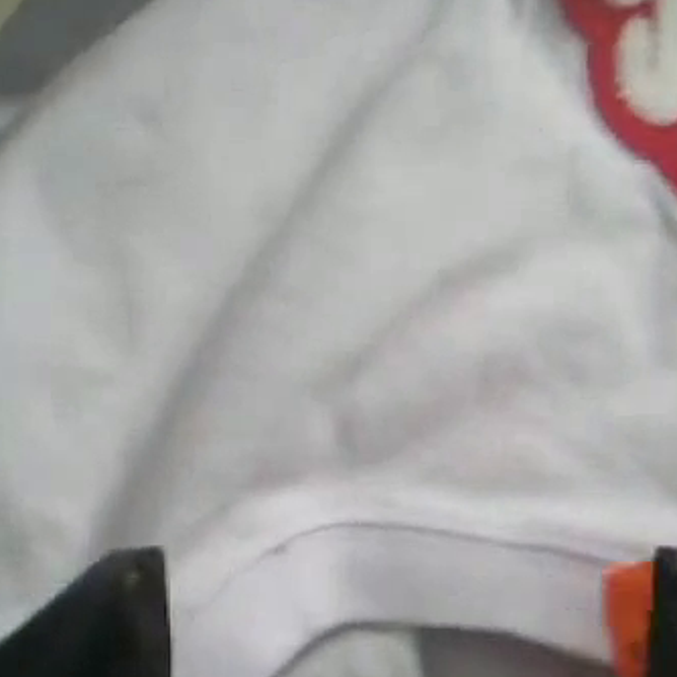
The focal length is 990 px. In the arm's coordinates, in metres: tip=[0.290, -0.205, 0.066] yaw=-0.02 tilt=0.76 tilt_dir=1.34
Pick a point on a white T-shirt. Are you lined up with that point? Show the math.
White T-shirt: pixel (455, 262)
Going straight down, the gripper lands at: (326, 675)
Error right in the picture ≈ 0.028 m
Error up in the picture ≈ 0.094 m
Picture right, in the arm's axes = (cos(yaw), sin(yaw)) = (cos(-0.02), sin(-0.02)) = (1.000, -0.020)
Picture up, in the arm's axes = (-sin(yaw), cos(yaw)) = (0.020, 1.000)
Move = error right × picture right + error up × picture up = 0.028 × (1.000, -0.020) + 0.094 × (0.020, 1.000) = (0.030, 0.093) m
Target = tip + move = (0.290, -0.205) + (0.030, 0.093) = (0.320, -0.112) m
Distance to move = √(0.030² + 0.093²) = 0.098 m
Lined up (within 0.02 m)? 0.098 ≥ 0.02, so no
